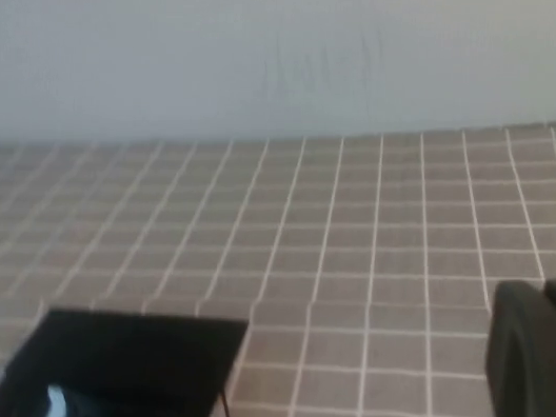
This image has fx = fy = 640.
> Are the camera and the case @ (x=122, y=362) separated by more than 59 cm? Return a boolean.
False
> Quick check: how far is pixel (x=311, y=31) from the case @ (x=122, y=362)? Use centimetres. Leave out the unit.
42.0
> what is distance of pixel (x=176, y=343) to the camera
Use centimetres. Leave out the unit.
46.2
> Distance of pixel (x=143, y=369) from the lens? Use centimetres. Leave out the unit.
44.5
> Estimate the camera's range to pixel (x=311, y=31). Use centimetres. Leave out the unit.
70.4
> Give the depth of pixel (x=171, y=335) relative to the camera. Use centimetres. Leave out the unit.
46.9
> Quick check: how far is pixel (x=254, y=229) from pixel (x=171, y=335)? Use centimetres. Leave out the unit.
19.4
> From where the camera sits, does pixel (x=254, y=229) lie nearer than pixel (x=278, y=152)? Return a boolean.
True
